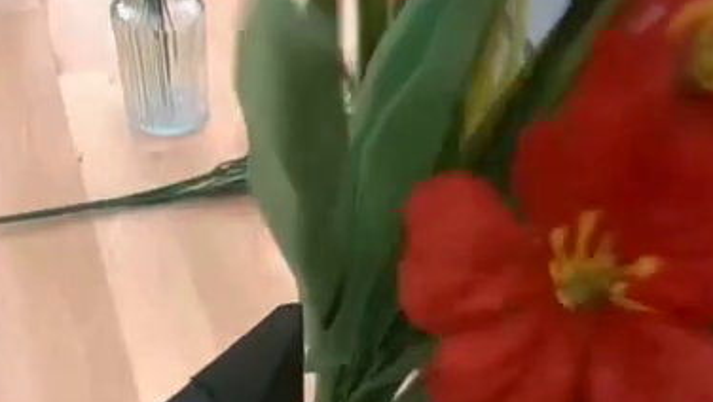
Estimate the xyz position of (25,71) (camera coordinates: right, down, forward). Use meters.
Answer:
(-0.248, -0.097, 0.444)

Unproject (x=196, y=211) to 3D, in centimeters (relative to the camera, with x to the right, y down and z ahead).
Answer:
(-10.4, 0.7, 38.8)

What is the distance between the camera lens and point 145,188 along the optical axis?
15.44 inches

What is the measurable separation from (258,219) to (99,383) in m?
0.139

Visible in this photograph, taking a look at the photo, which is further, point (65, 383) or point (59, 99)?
point (59, 99)

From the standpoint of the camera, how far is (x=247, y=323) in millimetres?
343

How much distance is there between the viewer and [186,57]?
0.386 metres

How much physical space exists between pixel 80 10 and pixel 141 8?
0.175 metres

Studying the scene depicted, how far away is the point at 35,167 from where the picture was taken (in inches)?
15.27

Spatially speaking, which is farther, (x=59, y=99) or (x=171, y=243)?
(x=59, y=99)

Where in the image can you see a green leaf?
(378, 201)

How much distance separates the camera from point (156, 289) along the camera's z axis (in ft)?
1.137

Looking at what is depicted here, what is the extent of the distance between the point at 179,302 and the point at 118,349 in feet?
0.139

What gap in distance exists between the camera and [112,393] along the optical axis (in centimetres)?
30.4

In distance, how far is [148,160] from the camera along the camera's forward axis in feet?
1.339

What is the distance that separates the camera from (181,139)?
0.426 metres

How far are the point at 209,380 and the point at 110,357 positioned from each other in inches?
10.84

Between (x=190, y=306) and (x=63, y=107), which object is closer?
(x=190, y=306)
